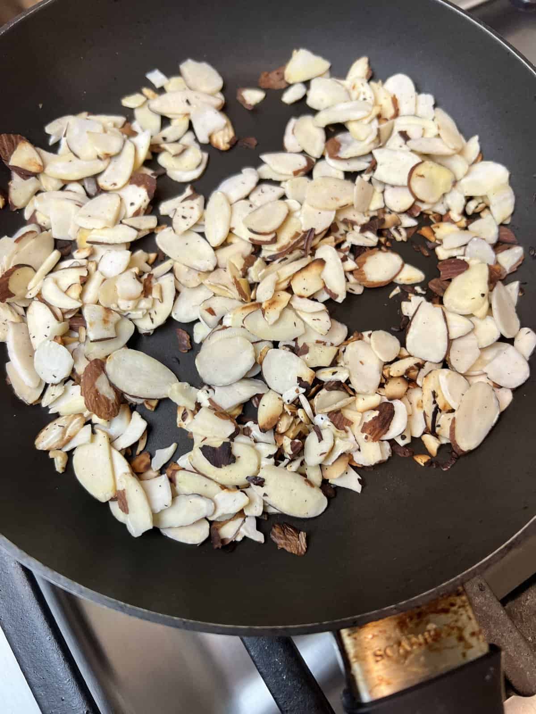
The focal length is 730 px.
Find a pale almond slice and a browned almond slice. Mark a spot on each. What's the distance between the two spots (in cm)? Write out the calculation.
Pale almond slice: pixel (96, 467), depth ≈ 21.4 cm
Browned almond slice: pixel (474, 417), depth ≈ 21.9 cm
Difference across the image ≈ 11.4 cm
Depth difference = 21.9 - 21.4 = 0.5 cm
Distance = √(difference across the image² + depth difference²) = √(11.4² + 0.5²) = 11.4 cm
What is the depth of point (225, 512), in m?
0.21
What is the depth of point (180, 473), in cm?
21.6
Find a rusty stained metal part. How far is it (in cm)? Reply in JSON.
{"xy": [411, 646], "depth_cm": 19.0}
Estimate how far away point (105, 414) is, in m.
0.22
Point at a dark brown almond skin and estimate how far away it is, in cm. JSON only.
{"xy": [96, 395], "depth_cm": 21.5}
